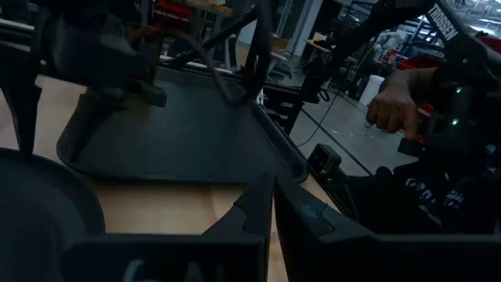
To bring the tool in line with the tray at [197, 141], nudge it left.
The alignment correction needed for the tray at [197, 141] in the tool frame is 104 mm to the left and 88 mm down.
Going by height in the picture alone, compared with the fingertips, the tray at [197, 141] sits higher.
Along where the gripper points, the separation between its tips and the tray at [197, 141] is 308 mm.
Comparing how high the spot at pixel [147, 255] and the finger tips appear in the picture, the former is lower.
